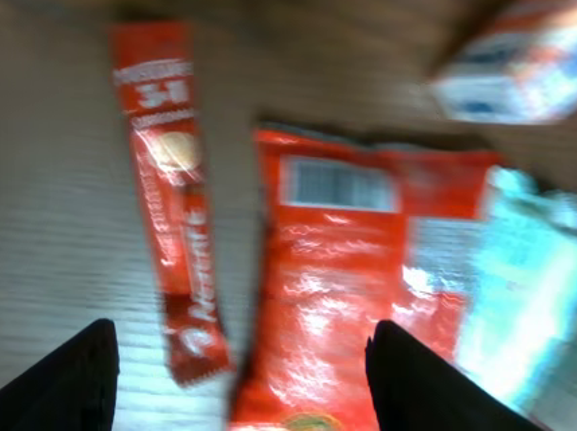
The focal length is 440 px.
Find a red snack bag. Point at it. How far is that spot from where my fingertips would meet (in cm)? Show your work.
Where the fingertips would meet: pixel (235, 344), depth ≈ 9.5 cm
Red snack bag: pixel (154, 79), depth ≈ 17.8 cm
Forward = object depth - fingertip depth = 17.8 - 9.5 = 8.3 cm
Right of the fingertips ≈ -3.4 cm
Down from the fingertips ≈ -7.9 cm
Straight-line distance = √(forward² + right² + down²) = √(8.3² + (-3.4)² + (-7.9)²) = 12.0 cm
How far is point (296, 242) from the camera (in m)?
0.178
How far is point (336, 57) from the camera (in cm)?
19.2
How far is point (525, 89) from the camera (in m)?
0.156
